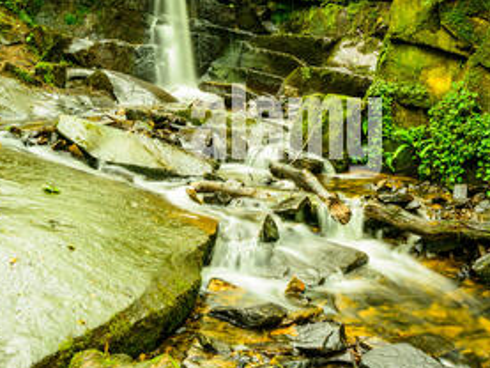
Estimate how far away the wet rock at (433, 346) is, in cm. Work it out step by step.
Opposite edges: (409, 336), (450, 352)
Real size ≈ 33.3 cm
Apparent size = √((450 − 409)² + (352 − 336)²) = 44 px
Focal length ≈ 370 px
Distance from the camera = focal length × real size / apparent size = 370 × 33.3 / 44 = 280.0 cm
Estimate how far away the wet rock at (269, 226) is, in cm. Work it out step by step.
Opposite edges: (269, 214), (269, 243)
Real size ≈ 33.6 cm
Apparent size = 243 − 214 = 29 px
Distance from the camera = focal length × real size / apparent size = 370 × 33.6 / 29 = 428.7 cm
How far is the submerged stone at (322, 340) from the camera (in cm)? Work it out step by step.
Opposite edges: (292, 342), (345, 336)
Real size ≈ 38.2 cm
Apparent size = √((345 − 292)² + (342 − 336)²) = 53 px
Distance from the camera = focal length × real size / apparent size = 370 × 38.2 / 53 = 266.7 cm
